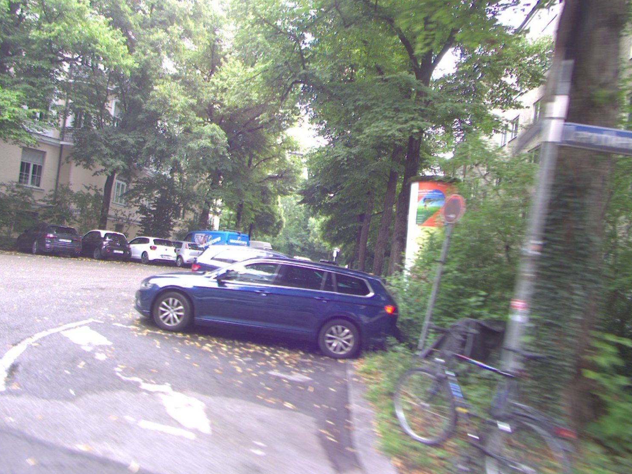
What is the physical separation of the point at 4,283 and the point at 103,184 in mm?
21917

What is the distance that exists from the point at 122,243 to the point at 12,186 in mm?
10848

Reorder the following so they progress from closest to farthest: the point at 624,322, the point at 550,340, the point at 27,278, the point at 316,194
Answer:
the point at 550,340
the point at 624,322
the point at 27,278
the point at 316,194

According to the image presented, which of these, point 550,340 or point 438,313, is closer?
point 550,340

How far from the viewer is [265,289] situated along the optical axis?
685 cm

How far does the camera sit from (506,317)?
5.89 meters

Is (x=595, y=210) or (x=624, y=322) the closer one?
(x=595, y=210)

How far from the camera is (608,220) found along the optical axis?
400cm

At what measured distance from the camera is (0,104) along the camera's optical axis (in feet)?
46.2

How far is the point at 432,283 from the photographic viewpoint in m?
7.76

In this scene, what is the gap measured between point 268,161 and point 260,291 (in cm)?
4218

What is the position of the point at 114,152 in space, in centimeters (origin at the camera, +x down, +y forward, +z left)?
(-406, 2071, 1007)

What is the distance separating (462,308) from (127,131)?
68.7 ft

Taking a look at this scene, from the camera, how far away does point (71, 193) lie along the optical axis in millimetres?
22215

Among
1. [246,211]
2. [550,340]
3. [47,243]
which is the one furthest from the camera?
[246,211]

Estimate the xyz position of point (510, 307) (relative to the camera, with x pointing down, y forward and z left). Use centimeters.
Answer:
(110, 701, -314)

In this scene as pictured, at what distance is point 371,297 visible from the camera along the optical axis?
23.0 ft

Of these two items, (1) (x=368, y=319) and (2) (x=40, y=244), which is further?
(2) (x=40, y=244)

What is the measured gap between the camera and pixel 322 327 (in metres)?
7.11

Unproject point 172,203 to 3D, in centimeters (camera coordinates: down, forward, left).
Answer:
(-198, 2589, 898)

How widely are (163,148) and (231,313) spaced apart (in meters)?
16.6

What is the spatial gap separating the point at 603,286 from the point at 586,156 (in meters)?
1.11

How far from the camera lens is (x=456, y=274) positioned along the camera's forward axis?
7.12 metres
